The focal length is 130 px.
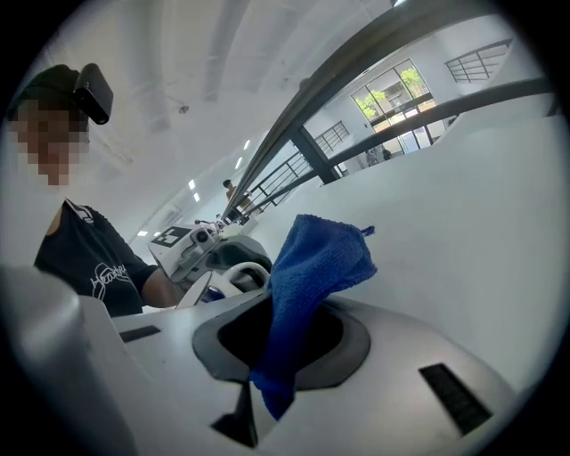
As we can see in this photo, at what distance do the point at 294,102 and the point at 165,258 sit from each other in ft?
1.699

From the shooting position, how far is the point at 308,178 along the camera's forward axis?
58.1 cm

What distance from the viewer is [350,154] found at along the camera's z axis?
0.409m

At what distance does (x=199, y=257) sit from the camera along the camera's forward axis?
0.578 ft

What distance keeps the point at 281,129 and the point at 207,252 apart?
48.8 cm

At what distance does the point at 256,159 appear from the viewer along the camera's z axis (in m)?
0.678

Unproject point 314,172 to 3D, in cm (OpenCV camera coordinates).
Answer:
(12.2, -22.1, 52.6)

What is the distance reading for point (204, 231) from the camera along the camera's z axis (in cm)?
19.7

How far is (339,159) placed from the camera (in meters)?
0.437

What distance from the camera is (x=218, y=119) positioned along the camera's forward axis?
3140mm

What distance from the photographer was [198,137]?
9.970 feet

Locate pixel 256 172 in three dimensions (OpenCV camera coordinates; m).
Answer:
(-0.178, -0.339, 0.807)

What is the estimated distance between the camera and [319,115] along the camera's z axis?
5499mm

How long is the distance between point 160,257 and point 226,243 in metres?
0.097

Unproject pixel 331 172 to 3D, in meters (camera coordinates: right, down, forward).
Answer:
(0.171, -0.198, 0.462)

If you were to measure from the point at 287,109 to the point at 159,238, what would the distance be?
50.6cm
